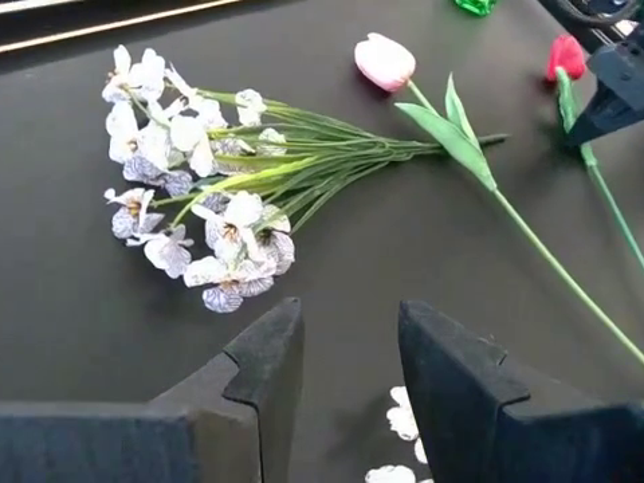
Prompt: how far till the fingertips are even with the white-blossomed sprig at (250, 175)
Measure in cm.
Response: I'd say 12 cm.

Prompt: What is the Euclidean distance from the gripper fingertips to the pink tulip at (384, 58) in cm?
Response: About 27 cm from the pink tulip at (384, 58).

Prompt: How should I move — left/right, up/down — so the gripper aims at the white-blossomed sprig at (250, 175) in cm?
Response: Translate 4 cm to the left and 1 cm up.

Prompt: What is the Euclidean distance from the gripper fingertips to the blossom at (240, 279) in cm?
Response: It measures 10 cm.

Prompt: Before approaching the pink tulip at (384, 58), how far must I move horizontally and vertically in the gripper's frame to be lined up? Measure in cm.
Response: The alignment correction needed for the pink tulip at (384, 58) in the gripper frame is 4 cm to the right and 8 cm up.

